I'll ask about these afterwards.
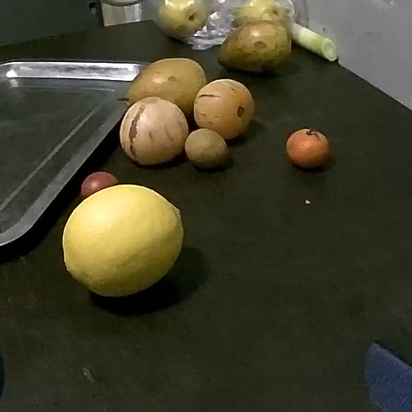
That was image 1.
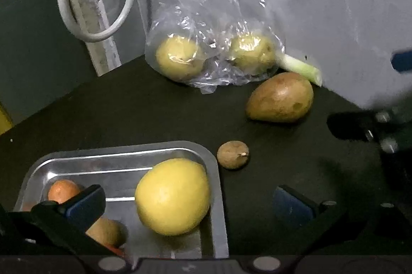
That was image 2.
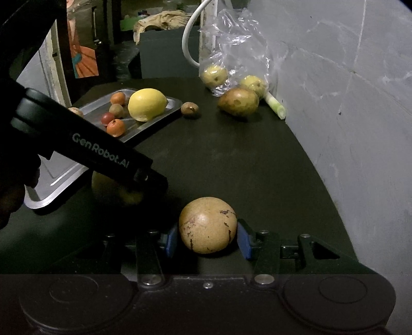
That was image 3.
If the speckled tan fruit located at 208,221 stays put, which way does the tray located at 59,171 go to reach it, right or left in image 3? Right
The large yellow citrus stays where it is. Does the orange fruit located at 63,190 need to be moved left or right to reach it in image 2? Right
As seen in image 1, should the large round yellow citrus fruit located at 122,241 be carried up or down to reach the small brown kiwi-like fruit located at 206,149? Up
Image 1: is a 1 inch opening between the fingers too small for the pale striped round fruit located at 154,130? Yes
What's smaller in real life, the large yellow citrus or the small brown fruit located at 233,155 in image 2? The small brown fruit
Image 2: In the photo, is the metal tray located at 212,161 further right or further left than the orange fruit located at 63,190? Right
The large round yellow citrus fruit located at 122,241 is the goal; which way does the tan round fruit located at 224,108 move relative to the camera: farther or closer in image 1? Closer
